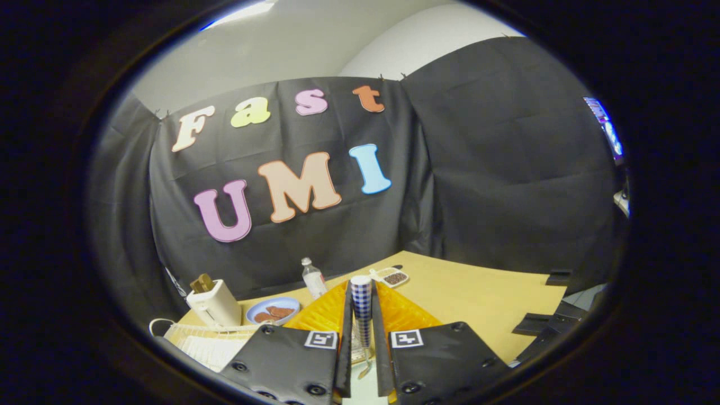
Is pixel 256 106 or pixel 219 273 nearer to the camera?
pixel 219 273

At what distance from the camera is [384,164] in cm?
101.2

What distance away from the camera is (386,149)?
3.362 feet

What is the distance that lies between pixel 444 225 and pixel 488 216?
1.027 feet

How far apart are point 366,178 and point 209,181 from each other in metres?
0.86

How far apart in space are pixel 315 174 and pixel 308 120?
1.231 feet

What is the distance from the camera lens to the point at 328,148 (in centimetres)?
92.0

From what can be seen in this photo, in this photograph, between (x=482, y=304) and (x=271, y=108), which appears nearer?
(x=482, y=304)

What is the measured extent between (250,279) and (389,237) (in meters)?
0.79

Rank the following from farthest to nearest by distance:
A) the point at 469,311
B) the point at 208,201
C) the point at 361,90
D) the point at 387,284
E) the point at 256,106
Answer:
the point at 361,90 > the point at 256,106 > the point at 208,201 > the point at 387,284 > the point at 469,311

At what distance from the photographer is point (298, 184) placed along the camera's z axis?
860 mm

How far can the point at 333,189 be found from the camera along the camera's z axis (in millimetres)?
919

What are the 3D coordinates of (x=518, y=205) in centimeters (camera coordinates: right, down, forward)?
(75.5, -2.8, 66.2)

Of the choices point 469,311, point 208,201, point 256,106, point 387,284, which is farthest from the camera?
point 256,106

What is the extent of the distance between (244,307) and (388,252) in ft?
2.55

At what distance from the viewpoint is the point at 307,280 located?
0.51 meters

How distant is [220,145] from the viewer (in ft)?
2.33

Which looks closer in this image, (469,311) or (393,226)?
(469,311)

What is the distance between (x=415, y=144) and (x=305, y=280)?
1047mm

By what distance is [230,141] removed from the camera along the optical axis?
731mm

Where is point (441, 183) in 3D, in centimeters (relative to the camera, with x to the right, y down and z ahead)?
(47.2, -18.8, 103.8)

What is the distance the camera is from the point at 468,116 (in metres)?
0.78

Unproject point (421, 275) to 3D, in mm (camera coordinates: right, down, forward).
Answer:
(207, 270, 602)
